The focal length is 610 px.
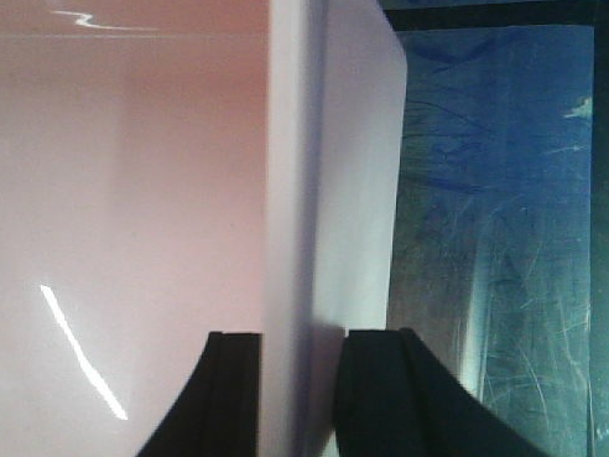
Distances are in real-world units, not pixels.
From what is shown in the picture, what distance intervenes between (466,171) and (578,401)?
119 millimetres

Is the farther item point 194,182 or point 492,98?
point 492,98

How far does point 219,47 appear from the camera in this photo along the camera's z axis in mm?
193

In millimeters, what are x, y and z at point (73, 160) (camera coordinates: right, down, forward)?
(-76, -22, 204)

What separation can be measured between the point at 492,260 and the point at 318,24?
0.750ft

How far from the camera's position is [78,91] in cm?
20.2

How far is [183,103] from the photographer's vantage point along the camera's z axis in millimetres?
195

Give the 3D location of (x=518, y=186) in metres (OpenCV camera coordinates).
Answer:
(0.104, -0.021, 0.300)

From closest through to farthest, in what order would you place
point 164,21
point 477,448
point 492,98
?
point 477,448
point 164,21
point 492,98

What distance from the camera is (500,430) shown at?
0.274 ft

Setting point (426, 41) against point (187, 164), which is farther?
point (426, 41)

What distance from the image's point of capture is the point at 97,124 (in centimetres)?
20.1

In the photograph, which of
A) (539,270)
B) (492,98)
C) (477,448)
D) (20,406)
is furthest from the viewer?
(492,98)

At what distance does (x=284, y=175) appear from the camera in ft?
0.250

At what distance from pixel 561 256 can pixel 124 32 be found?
0.680ft

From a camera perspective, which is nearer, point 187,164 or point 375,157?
point 375,157

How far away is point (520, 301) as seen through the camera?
0.911ft

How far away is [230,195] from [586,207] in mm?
179

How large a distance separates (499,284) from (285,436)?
227 millimetres

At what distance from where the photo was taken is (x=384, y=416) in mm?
84

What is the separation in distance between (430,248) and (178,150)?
149mm

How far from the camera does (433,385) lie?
9.4 cm

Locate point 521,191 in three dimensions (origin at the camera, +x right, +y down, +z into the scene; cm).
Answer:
(10.6, -1.8, 29.8)
